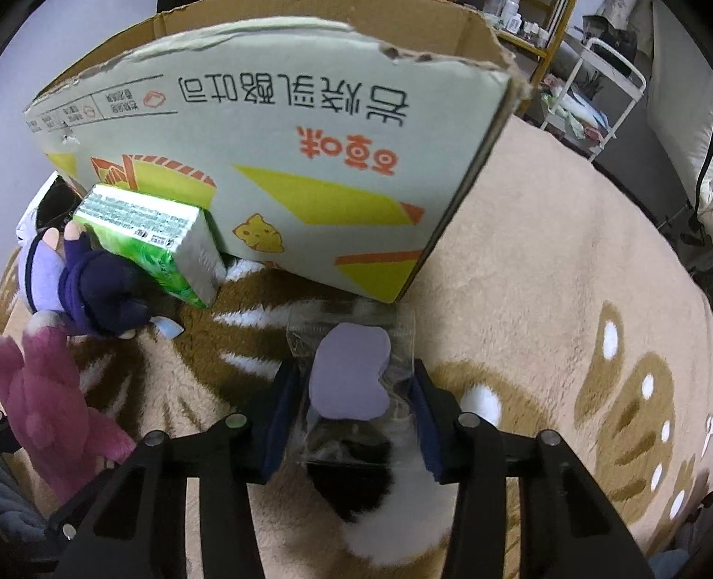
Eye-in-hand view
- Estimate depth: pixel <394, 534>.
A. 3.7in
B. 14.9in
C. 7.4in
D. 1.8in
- A.
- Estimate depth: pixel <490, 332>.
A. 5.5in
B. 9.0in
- A.
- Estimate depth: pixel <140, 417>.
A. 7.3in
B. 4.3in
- B.
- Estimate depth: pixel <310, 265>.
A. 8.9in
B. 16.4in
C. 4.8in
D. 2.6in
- C.
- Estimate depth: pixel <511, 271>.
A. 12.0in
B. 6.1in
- B.
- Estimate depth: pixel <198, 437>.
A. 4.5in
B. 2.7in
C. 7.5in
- B.
